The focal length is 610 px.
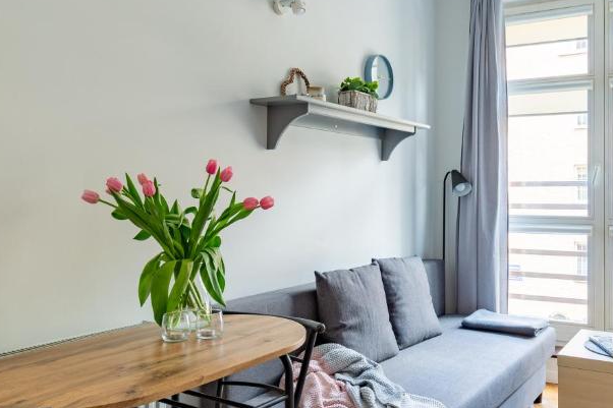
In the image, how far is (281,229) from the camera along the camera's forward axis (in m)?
2.87

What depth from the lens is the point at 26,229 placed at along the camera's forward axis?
1839mm

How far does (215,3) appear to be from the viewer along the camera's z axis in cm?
254

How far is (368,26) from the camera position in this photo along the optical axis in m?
3.63

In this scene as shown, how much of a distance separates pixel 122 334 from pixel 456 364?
1.61 meters

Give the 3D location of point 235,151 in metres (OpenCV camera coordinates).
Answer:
(-0.30, -0.22, 2.62)

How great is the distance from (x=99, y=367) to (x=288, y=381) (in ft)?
1.66

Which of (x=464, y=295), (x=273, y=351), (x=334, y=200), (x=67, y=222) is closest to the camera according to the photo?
(x=273, y=351)

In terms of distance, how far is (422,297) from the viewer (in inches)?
133

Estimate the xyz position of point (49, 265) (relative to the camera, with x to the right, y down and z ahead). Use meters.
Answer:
(-0.79, 0.19, 1.90)

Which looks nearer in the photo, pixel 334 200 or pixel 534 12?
pixel 334 200

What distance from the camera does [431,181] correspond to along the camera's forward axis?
14.4 feet

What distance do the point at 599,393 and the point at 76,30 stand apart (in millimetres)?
2596

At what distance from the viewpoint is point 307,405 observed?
2.15 metres

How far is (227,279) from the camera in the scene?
8.33ft

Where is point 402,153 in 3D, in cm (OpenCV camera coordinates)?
(64, -33, 402)

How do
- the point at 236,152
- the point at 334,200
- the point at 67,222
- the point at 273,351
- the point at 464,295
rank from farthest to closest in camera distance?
the point at 464,295 > the point at 334,200 > the point at 236,152 > the point at 67,222 > the point at 273,351

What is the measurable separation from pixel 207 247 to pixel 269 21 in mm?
1421

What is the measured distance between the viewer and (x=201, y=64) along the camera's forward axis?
2464 millimetres

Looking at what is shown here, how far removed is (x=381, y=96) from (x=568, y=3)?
4.88 ft

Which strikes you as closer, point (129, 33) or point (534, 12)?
point (129, 33)

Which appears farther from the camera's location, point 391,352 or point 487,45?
point 487,45

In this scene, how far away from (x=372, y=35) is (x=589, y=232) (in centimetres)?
192
